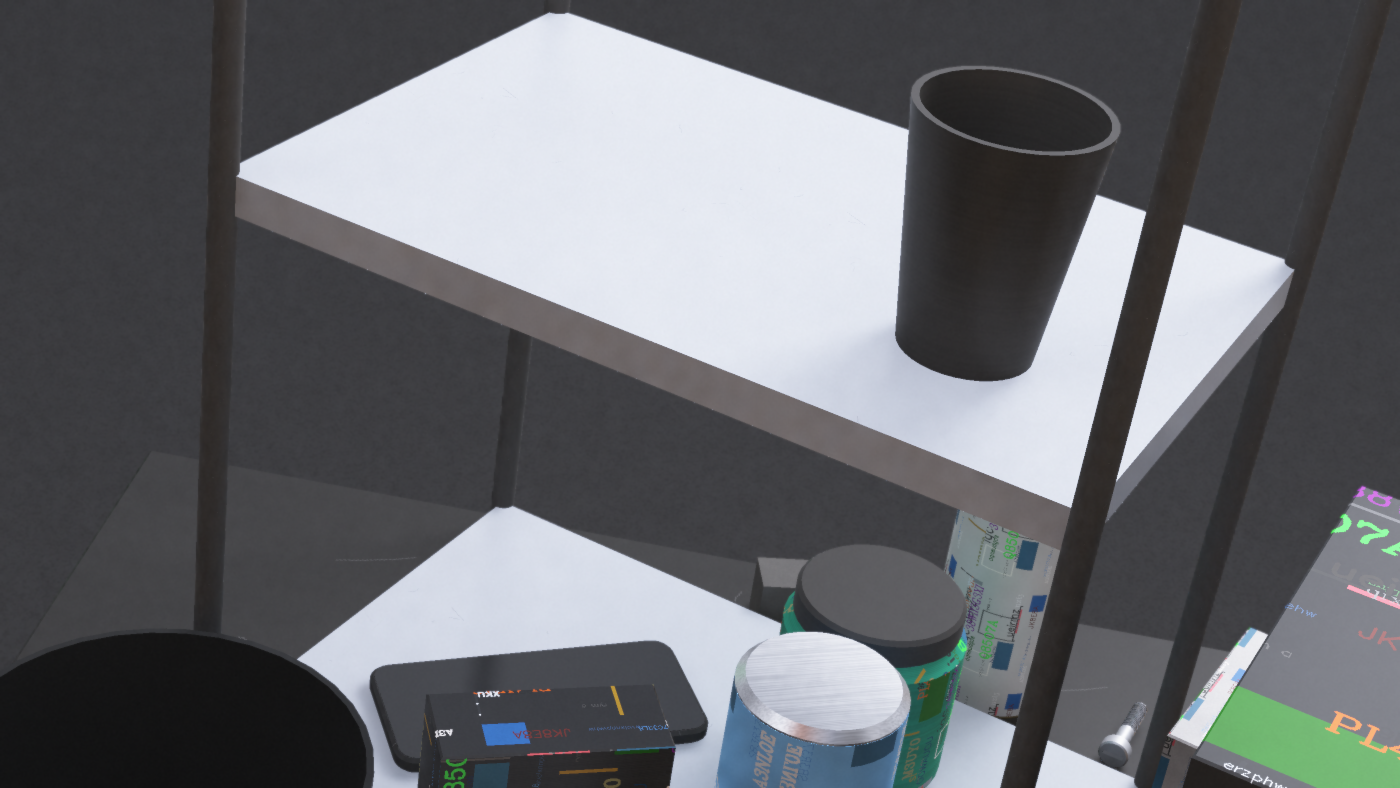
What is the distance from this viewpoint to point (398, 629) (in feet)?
3.811

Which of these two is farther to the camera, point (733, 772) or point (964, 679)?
point (964, 679)

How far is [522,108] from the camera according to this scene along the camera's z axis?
1026mm

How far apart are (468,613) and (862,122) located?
0.319m

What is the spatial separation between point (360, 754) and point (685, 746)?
0.636ft

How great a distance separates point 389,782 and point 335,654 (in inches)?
3.76

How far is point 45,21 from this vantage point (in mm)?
3756

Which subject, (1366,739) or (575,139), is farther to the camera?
(575,139)

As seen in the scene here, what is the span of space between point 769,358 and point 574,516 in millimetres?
1902

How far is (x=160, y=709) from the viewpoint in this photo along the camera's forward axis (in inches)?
40.49

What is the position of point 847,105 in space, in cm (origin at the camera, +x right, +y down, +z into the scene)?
(24.1, -47.1, 389.4)

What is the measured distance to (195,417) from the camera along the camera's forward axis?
9.276ft

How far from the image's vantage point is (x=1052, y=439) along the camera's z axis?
843mm

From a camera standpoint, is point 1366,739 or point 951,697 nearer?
point 1366,739

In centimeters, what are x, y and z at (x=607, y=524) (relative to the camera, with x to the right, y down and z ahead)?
(-10.7, 15.0, 274.9)

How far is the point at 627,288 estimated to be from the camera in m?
0.898

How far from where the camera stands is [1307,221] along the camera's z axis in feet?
3.211
